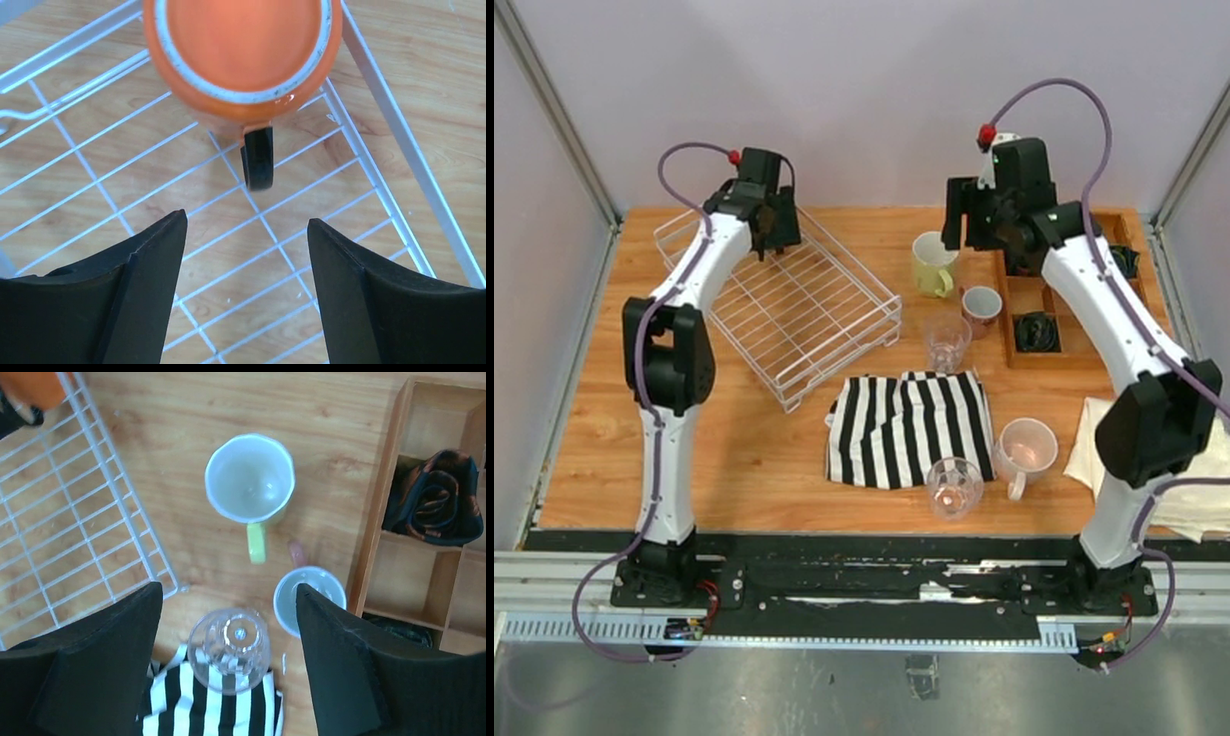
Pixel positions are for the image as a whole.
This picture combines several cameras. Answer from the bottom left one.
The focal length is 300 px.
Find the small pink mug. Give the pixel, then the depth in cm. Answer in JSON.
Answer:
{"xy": [287, 600], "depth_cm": 30.0}

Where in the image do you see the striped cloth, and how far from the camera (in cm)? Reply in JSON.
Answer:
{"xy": [205, 709], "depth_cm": 37.5}

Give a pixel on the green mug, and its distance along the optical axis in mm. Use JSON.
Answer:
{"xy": [249, 481], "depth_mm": 367}

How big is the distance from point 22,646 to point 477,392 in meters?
0.436

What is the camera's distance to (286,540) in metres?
0.384

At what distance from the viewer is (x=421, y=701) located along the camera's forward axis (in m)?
0.053

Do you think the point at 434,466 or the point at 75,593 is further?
the point at 75,593

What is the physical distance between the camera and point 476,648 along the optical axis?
34.2cm

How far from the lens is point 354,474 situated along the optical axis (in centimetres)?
37.4

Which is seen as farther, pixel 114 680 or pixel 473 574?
pixel 473 574

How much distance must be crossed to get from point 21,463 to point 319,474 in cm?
43.6

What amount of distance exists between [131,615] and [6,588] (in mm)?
459

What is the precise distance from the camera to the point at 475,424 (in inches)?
13.29

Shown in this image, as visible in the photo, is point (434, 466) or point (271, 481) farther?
point (271, 481)

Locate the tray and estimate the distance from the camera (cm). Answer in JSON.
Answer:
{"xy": [384, 498], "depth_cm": 32.2}

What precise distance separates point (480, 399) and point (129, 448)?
430 mm

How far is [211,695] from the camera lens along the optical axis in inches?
14.79

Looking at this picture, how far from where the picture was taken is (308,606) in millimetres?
122

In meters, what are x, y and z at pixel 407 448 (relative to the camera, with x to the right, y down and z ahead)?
(0.197, -0.128, 0.362)

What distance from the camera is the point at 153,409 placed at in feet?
1.374

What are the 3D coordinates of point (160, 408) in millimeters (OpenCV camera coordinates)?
(-115, -202, 417)
